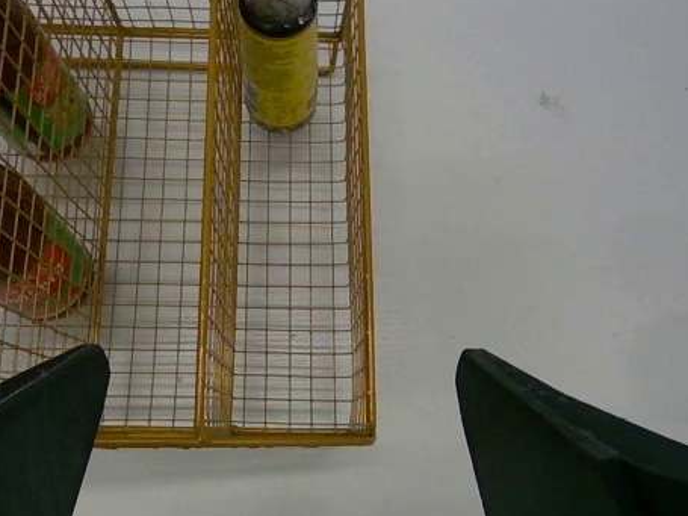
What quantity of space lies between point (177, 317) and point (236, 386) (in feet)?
0.191

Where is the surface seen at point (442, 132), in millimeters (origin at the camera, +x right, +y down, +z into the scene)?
(68, -87, 425)

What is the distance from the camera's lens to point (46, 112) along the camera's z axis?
29.6 cm

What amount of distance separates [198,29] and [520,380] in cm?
37.6

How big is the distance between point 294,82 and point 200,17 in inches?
6.36

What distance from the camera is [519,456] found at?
108 mm

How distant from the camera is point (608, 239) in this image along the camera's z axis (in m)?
0.415

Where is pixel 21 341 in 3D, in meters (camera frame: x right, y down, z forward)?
(-0.196, 0.050, 0.343)

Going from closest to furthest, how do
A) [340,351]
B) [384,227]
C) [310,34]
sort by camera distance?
[310,34] < [340,351] < [384,227]

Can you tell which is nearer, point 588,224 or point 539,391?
point 539,391

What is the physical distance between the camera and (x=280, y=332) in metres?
0.371

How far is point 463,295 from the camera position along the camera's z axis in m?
0.392

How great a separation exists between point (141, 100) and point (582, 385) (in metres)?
0.351

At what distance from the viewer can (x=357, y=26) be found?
1.030ft

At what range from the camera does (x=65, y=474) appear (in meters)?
0.119

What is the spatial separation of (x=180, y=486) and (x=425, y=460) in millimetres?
149

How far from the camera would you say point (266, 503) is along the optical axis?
1.119ft

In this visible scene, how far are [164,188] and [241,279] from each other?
82mm

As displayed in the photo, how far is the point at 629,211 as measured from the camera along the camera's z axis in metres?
0.423

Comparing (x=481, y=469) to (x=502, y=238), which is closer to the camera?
(x=481, y=469)

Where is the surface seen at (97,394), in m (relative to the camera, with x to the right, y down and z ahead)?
(-0.060, 0.033, 0.139)

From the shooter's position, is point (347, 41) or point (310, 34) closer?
point (310, 34)

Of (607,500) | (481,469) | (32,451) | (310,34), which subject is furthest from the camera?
(310,34)
